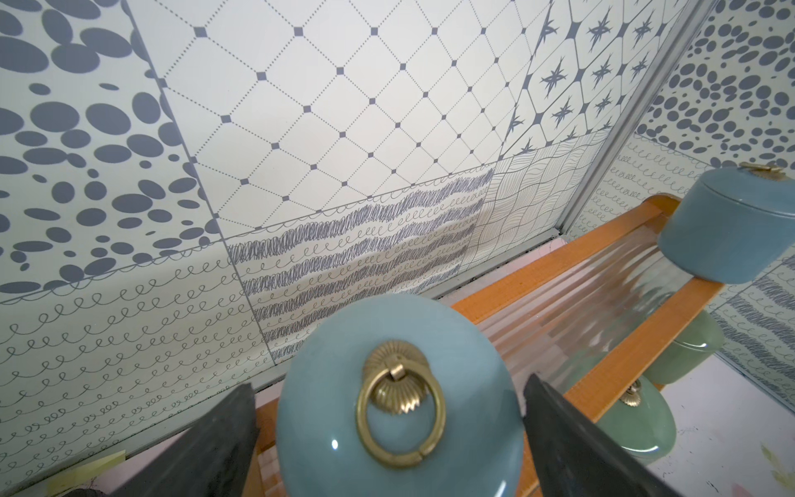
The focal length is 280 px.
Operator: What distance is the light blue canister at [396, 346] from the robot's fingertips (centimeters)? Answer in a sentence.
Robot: Right now, the light blue canister at [396, 346] is 2.0 centimetres from the gripper tips.
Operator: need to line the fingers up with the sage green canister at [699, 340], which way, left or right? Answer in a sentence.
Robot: Aligning the TCP with the sage green canister at [699, 340] requires a shift to the right.
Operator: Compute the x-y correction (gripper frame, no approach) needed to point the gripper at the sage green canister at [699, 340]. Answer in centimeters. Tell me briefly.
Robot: Move 31.6 centimetres to the right and 12.6 centimetres down.
